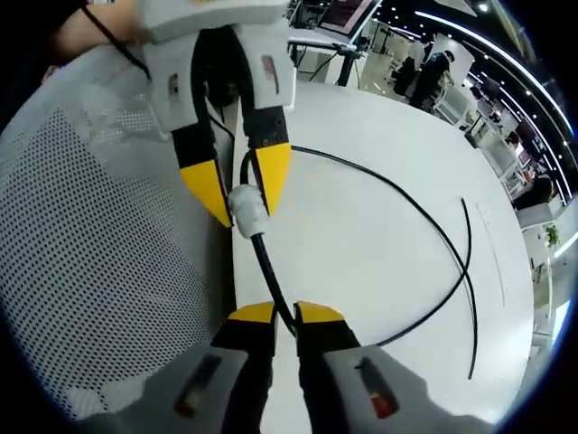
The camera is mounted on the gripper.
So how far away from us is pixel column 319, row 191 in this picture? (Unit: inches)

9.8

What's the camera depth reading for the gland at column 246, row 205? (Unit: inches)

4.1

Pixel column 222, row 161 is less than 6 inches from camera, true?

no

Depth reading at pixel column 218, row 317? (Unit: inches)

6.6

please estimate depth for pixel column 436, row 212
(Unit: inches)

10.6

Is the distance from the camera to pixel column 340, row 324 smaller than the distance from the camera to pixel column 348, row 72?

yes

